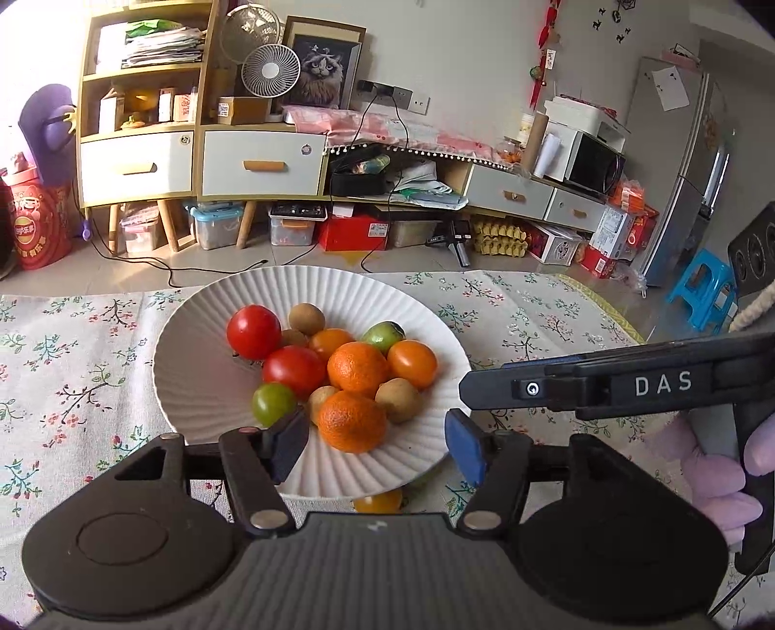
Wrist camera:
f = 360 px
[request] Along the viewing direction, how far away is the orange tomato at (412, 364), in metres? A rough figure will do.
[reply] 0.23
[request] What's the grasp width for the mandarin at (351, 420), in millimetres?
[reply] 38
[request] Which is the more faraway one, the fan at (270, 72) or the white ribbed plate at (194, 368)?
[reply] fan
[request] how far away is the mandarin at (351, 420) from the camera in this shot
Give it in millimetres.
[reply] 179
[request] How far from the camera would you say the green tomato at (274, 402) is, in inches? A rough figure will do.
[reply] 8
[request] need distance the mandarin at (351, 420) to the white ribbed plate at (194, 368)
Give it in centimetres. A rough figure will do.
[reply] 11
